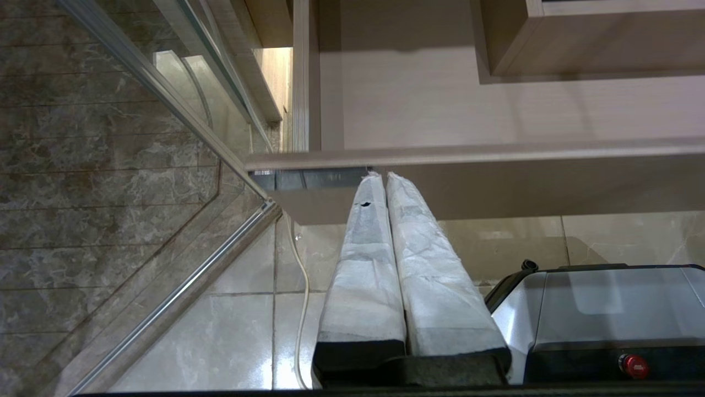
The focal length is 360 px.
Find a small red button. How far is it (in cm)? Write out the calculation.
Position in the image: (633, 365)
Edge pixels: (619, 366), (648, 366)
Apparent size = 648 - 619 = 29 px
True size ~ 3.5 cm
Depth = focal length * true size / apparent size = 360 * 3.5 / 29 = 43.4 cm
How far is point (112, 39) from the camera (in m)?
0.27
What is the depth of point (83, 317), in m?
0.70
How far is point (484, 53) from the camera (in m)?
0.52
